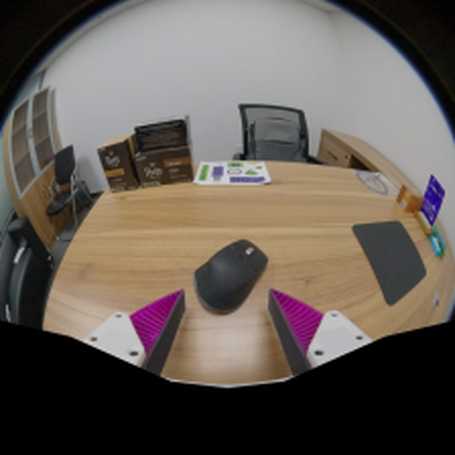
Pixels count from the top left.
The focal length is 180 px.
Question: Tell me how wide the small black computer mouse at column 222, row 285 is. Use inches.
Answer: roughly 2.6 in

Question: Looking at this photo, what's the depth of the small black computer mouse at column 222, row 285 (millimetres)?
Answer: roughly 205 mm

